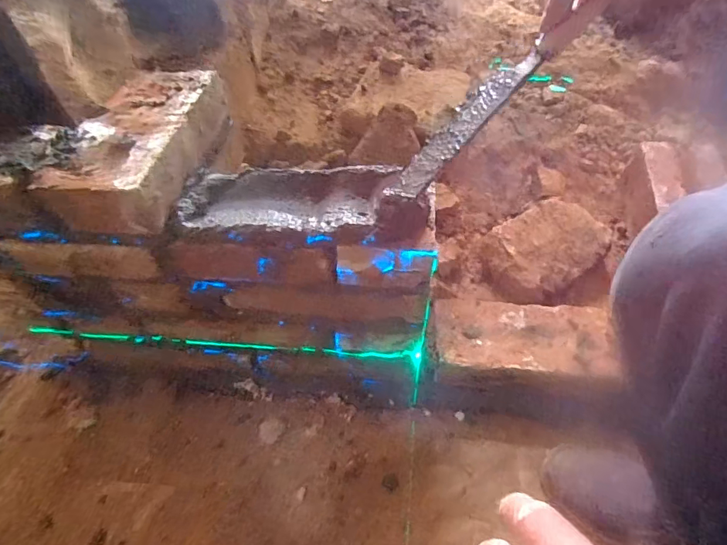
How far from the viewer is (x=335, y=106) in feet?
3.17

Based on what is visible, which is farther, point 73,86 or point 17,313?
point 17,313

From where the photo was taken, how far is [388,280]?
456 mm

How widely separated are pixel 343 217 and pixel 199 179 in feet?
0.56

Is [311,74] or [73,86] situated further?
[311,74]

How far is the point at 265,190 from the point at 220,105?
0.16m

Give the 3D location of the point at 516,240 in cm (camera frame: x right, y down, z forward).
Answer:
(25.5, -5.3, 75.3)

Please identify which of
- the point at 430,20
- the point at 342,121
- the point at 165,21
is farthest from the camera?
the point at 430,20

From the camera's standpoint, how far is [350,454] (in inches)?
23.44

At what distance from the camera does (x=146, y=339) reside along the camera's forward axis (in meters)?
0.60

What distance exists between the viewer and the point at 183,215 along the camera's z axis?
44.8cm

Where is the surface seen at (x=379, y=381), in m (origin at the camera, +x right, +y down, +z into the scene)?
(0.022, 0.155, 0.639)

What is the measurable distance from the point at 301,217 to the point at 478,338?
31.1 centimetres

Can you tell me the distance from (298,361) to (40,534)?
0.37 m

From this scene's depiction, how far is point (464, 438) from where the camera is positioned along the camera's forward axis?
1.999 ft

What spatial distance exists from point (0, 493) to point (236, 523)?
1.033 ft

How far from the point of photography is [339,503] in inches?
22.13

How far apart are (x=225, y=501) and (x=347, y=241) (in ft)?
1.27

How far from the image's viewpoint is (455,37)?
1.12m

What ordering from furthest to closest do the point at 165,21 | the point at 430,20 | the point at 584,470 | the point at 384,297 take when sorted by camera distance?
the point at 430,20
the point at 165,21
the point at 584,470
the point at 384,297

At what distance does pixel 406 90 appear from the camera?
3.053 ft

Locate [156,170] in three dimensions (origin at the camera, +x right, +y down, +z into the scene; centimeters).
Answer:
(-19.4, -9.5, 42.3)
